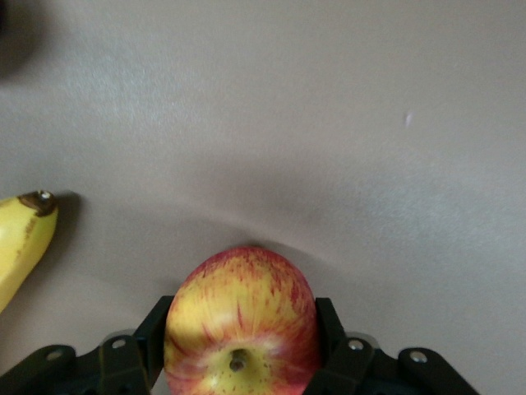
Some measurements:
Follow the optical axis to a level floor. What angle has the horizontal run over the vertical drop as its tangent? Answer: 9 degrees
